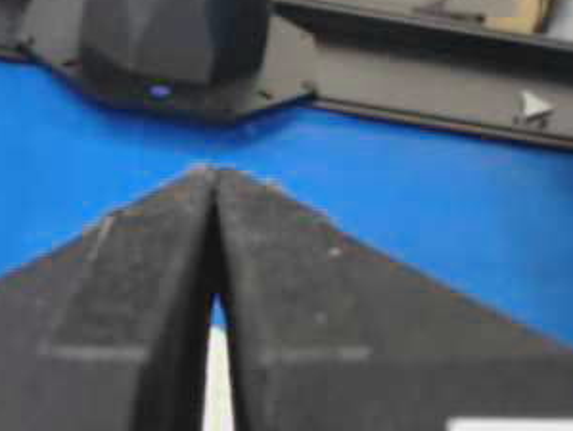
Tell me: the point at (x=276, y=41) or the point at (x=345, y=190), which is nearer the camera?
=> the point at (x=345, y=190)
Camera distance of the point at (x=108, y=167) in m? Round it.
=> around 0.66m
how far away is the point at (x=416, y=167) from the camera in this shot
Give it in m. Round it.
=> around 0.73m
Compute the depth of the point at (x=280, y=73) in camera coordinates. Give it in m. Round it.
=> around 0.76m
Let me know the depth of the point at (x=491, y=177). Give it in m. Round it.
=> around 0.74m
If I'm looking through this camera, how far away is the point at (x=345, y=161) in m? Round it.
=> around 0.73m
